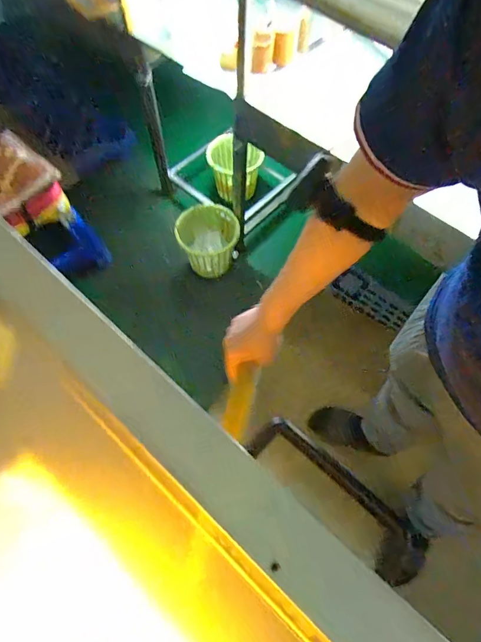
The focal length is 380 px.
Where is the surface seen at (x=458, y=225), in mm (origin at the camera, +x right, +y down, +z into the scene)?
(498, -220, 850)

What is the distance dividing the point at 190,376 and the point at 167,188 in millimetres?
992

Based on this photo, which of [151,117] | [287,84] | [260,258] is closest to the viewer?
[287,84]

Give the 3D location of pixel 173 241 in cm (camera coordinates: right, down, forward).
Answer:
(-32.0, -38.0, 181.2)

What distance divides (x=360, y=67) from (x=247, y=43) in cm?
70.3

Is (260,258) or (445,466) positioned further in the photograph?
(260,258)

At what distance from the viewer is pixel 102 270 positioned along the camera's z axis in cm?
169.0

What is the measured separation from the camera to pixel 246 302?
84.32 inches

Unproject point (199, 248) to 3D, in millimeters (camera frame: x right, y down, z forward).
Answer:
(-193, -341, 1782)

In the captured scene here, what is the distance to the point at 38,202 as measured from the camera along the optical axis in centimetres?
130.3

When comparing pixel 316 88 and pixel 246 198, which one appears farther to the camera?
pixel 246 198

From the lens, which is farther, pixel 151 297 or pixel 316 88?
pixel 151 297

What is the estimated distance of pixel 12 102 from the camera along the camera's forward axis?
1323 mm

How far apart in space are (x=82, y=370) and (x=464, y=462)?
0.748 m

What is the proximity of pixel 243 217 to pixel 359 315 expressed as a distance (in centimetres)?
72.3

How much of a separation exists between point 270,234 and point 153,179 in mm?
617

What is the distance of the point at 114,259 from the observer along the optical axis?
5.576 ft

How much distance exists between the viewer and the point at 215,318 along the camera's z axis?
2.102m

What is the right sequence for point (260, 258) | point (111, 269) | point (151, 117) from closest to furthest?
point (151, 117), point (111, 269), point (260, 258)

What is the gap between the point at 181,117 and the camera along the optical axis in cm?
149.7

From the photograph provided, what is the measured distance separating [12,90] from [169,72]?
556 millimetres

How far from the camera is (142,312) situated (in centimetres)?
192.6

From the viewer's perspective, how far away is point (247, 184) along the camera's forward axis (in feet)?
5.584
